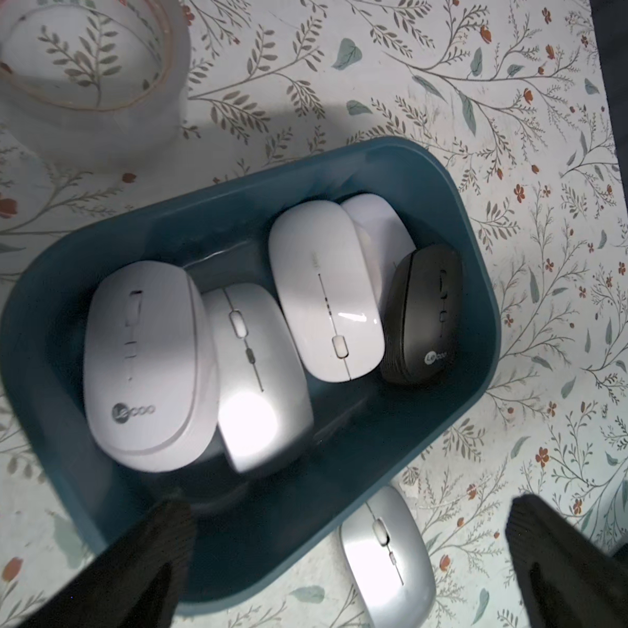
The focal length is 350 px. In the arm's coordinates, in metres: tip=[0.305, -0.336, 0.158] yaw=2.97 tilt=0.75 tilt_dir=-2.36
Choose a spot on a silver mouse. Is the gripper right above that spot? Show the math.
Silver mouse: pixel (267, 415)
Where the gripper would land: (247, 432)
Gap right in the image ≈ 0.011 m
Gap up in the image ≈ 0.008 m
Image right, in the arm's axes = (cos(yaw), sin(yaw)) = (cos(2.97), sin(2.97)) = (-0.985, 0.171)
Image up, in the arm's axes = (-sin(yaw), cos(yaw)) = (-0.171, -0.985)
Move = gap right × image right + gap up × image up = 0.011 × (-0.985, 0.171) + 0.008 × (-0.171, -0.985) = (-0.012, -0.006) m
Target = tip + move = (0.305, -0.336) + (-0.012, -0.006) = (0.293, -0.342) m
Distance to move = √((-0.012)² + (-0.006)²) = 0.013 m
Lined up (within 0.02 m)? 0.013 < 0.02, so yes
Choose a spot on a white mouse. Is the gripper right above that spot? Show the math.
White mouse: pixel (152, 389)
Where the gripper would land: (247, 432)
Gap right in the image ≈ -0.048 m
Gap up in the image ≈ 0.026 m
Image right, in the arm's axes = (cos(yaw), sin(yaw)) = (cos(2.97), sin(2.97)) = (-0.985, 0.171)
Image up, in the arm's axes = (-sin(yaw), cos(yaw)) = (-0.171, -0.985)
Move = gap right × image right + gap up × image up = -0.048 × (-0.985, 0.171) + 0.026 × (-0.171, -0.985) = (0.043, -0.034) m
Target = tip + move = (0.305, -0.336) + (0.043, -0.034) = (0.348, -0.370) m
Distance to move = √(0.043² + (-0.034)²) = 0.055 m
Lined up (within 0.02 m)? 0.055 ≥ 0.02, so no
